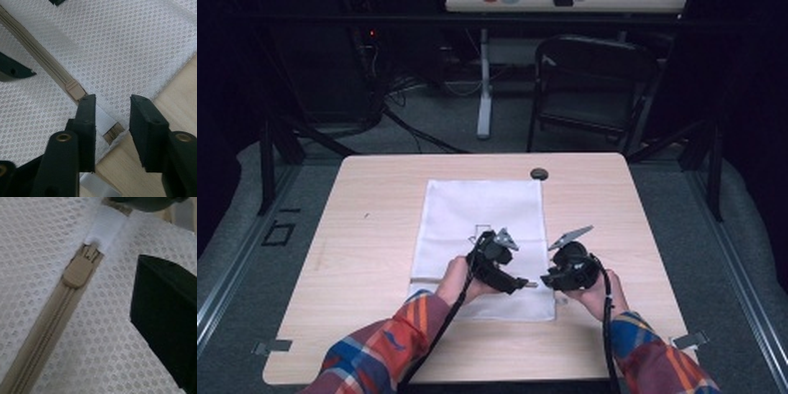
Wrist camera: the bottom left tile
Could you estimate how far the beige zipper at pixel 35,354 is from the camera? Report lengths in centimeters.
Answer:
13.7
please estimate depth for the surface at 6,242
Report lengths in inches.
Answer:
5.8
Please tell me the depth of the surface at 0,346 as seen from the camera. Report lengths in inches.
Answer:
5.2
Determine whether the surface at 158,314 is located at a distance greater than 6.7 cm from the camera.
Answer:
Yes.
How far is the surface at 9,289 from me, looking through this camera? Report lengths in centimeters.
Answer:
14.1
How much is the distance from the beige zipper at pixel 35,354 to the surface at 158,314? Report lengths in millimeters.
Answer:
65
